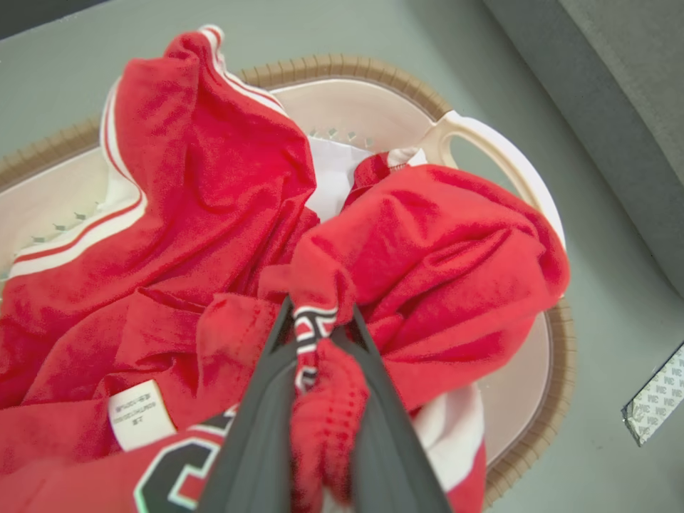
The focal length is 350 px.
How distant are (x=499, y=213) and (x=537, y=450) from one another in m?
0.116

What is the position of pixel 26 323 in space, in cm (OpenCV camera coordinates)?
(-17.2, 3.7, 17.0)

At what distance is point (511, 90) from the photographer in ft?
1.407

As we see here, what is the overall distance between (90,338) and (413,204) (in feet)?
0.553

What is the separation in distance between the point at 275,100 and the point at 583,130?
1.051 ft

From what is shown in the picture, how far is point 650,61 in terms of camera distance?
0.909 ft

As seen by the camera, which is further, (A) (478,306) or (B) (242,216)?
(B) (242,216)

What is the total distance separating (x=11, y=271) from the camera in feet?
0.577

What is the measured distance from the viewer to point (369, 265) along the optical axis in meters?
0.107

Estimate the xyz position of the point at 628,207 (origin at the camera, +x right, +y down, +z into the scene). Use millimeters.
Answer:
(280, -48, 358)

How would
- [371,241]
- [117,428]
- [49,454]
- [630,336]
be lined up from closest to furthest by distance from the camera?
1. [371,241]
2. [49,454]
3. [117,428]
4. [630,336]

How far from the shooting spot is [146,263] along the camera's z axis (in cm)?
18.0

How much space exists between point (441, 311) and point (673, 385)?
44.3 cm

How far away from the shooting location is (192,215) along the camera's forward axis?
0.592 ft

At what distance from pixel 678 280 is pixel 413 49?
1.204 feet

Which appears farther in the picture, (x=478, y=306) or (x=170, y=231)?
(x=170, y=231)

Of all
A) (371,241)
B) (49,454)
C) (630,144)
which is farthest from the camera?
(630,144)

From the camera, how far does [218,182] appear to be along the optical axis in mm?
181

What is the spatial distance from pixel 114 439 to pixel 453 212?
188 millimetres

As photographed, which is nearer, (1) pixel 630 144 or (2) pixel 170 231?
(2) pixel 170 231

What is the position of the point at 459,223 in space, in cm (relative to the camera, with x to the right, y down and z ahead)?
(3.7, -1.0, 11.4)

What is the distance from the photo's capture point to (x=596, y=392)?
14.22 inches

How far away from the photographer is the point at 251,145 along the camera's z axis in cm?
18.3
